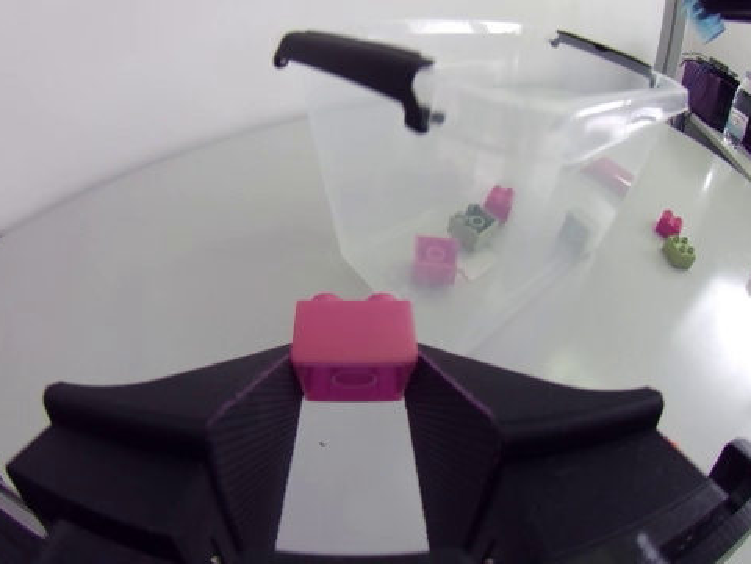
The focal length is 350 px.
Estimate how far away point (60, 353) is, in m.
0.222
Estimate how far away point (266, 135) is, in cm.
48.2
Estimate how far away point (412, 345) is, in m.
0.089
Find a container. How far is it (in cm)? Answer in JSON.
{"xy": [463, 108], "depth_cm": 8.9}
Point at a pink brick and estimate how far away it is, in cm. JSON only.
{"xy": [355, 336], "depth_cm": 9.1}
